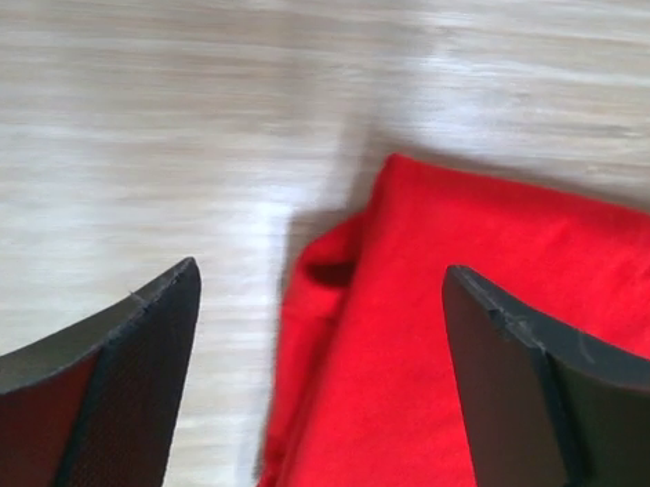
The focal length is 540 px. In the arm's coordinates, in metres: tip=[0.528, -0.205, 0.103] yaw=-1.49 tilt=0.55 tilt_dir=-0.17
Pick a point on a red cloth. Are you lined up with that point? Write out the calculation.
Red cloth: pixel (366, 453)
Going straight down, the gripper lands at: (299, 186)
Error right in the picture ≈ 0.026 m
Error up in the picture ≈ -0.126 m
Picture right, in the arm's axes = (cos(yaw), sin(yaw)) = (cos(-1.49), sin(-1.49)) = (0.081, -0.997)
Picture up, in the arm's axes = (-sin(yaw), cos(yaw)) = (0.997, 0.081)
Move = error right · picture right + error up · picture up = 0.026 · (0.081, -0.997) + (-0.126) · (0.997, 0.081) = (-0.124, -0.036) m
New position = tip + move = (0.528, -0.205) + (-0.124, -0.036) = (0.404, -0.241) m
Distance to move = √((-0.124)² + (-0.036)²) = 0.129 m
Lined up (within 0.02 m)? 0.129 ≥ 0.02, so no
